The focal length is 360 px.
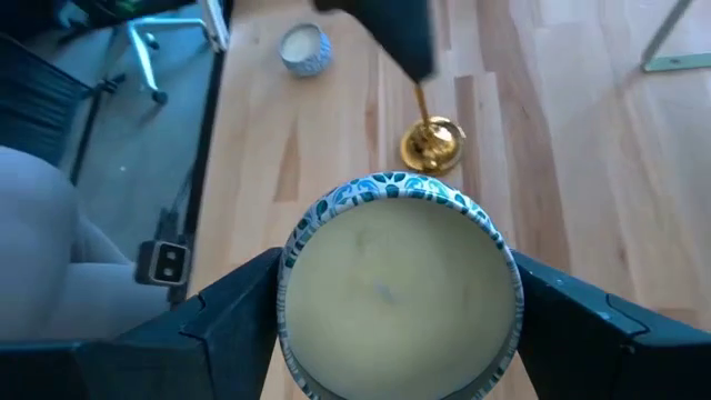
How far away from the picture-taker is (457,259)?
9.1 centimetres

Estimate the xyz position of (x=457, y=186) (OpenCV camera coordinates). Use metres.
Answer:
(0.096, -0.015, 0.366)

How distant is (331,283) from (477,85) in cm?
36.4

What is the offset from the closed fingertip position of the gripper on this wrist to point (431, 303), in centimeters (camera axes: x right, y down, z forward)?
(0.8, 0.9, -1.4)

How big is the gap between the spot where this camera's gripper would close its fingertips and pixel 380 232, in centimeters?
2.2

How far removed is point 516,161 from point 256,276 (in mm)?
331

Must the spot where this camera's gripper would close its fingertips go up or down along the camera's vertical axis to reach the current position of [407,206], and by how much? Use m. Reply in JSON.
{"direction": "up", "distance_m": 0.017}

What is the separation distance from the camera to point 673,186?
312 mm

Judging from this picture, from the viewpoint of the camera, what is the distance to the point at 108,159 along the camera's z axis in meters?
1.767

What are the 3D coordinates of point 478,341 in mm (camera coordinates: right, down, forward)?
(30, 36, 92)

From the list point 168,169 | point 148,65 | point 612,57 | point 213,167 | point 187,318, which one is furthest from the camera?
point 148,65

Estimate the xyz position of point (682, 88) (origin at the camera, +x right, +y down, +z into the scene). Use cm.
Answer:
(30.0, -10.6, 33.4)

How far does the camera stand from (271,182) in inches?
17.06

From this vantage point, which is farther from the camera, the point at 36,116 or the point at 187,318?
the point at 36,116

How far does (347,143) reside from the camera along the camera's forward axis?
42.0cm

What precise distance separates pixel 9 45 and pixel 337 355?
2394mm

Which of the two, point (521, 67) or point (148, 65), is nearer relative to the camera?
point (521, 67)

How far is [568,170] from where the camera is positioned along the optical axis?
13.42 inches

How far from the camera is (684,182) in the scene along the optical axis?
31.0 cm

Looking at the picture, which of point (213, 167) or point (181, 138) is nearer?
point (213, 167)

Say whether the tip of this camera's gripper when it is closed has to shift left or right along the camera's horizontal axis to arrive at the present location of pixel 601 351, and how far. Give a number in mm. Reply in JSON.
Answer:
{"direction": "right", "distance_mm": 33}

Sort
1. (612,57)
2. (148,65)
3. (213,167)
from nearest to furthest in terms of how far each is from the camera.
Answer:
(612,57) < (213,167) < (148,65)

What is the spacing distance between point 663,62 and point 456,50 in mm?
201

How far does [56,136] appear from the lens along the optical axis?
1.847 metres

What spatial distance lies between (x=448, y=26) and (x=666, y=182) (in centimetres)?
28.0

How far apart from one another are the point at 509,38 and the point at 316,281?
41.2cm

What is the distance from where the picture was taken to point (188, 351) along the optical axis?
54 millimetres
